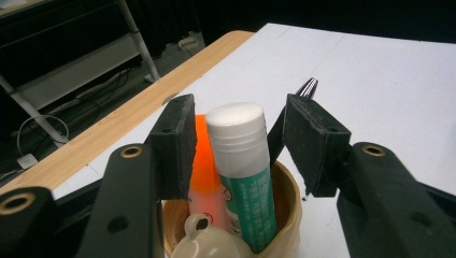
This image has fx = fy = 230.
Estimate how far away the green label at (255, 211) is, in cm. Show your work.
Physical size ≈ 2.2 cm
Endpoints: (229, 216), (274, 208)
Size in the image = √((274 − 229)² + (216 − 208)²) = 46 px
Distance = focal length × physical size / size in the image = 230 × 2.2 / 46 = 11.0 cm
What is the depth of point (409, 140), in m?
0.219
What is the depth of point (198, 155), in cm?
11.0
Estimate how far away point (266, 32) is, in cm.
44.2
